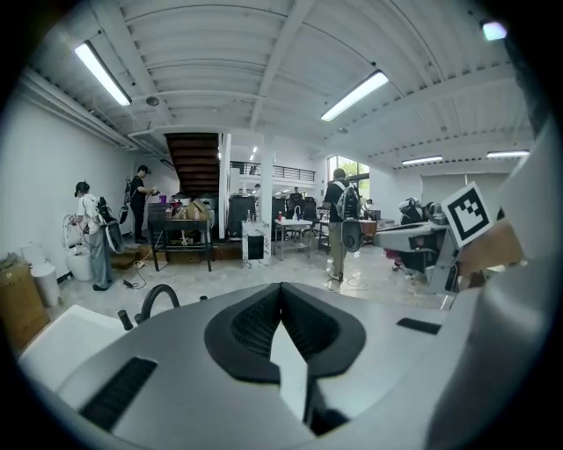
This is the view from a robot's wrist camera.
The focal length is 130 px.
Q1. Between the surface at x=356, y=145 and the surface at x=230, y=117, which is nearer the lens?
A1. The surface at x=230, y=117.

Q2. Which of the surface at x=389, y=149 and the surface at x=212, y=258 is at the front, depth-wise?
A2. The surface at x=212, y=258.

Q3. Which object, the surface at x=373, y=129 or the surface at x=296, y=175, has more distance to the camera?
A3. The surface at x=296, y=175.

